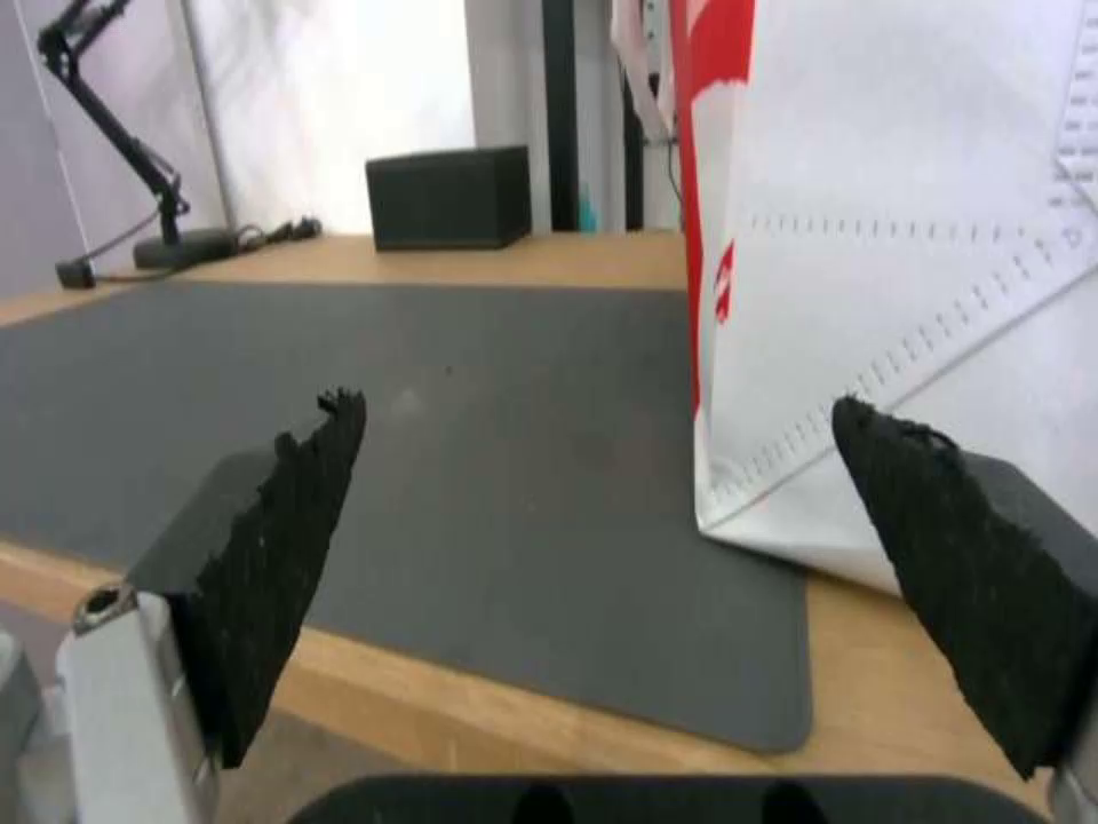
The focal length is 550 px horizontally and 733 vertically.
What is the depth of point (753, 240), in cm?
21.4
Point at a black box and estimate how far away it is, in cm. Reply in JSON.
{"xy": [440, 198], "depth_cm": 75.5}
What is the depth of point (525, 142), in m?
0.99
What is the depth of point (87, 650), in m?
0.07
